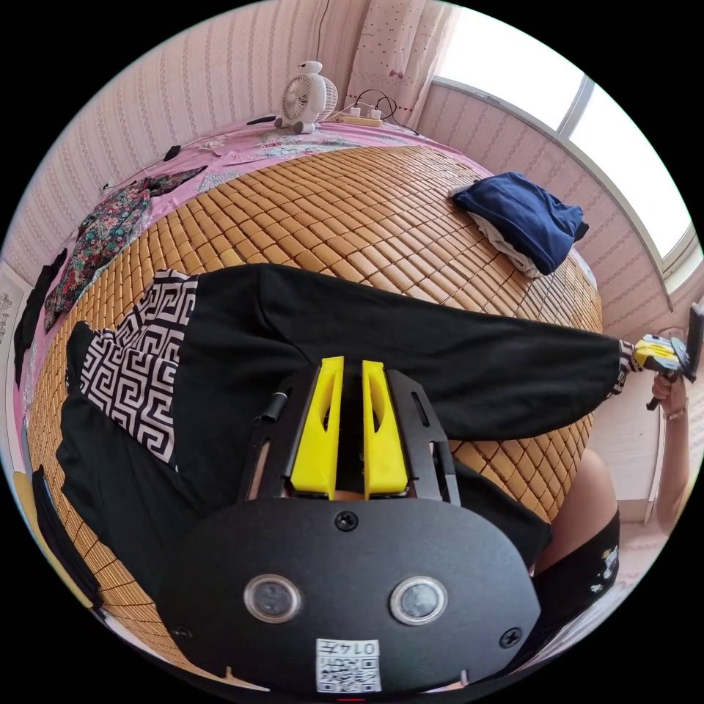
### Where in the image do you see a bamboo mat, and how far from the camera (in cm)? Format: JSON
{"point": [331, 214], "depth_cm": 30}

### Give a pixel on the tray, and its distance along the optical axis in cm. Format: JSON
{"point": null, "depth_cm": null}

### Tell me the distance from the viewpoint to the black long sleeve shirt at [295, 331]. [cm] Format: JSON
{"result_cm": 21}

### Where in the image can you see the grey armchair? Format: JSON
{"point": null}

